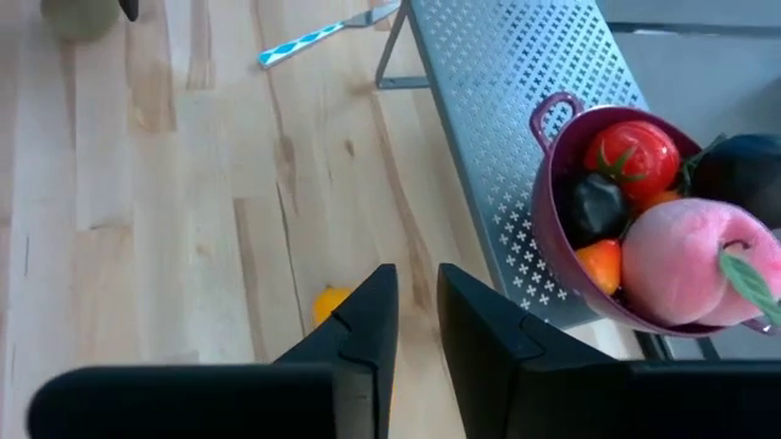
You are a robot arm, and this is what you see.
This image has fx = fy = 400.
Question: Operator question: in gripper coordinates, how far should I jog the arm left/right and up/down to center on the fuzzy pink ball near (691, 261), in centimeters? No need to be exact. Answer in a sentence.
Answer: In the gripper frame, pointing the fingers straight at the fuzzy pink ball near (691, 261) calls for a shift of 14 cm right and 4 cm down.

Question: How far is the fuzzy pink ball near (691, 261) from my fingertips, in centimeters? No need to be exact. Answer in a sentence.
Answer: Distance is 17 cm.

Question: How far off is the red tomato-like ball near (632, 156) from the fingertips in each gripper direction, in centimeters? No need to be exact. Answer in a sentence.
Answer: Move the gripper 14 cm right, 0 cm up and 15 cm forward.

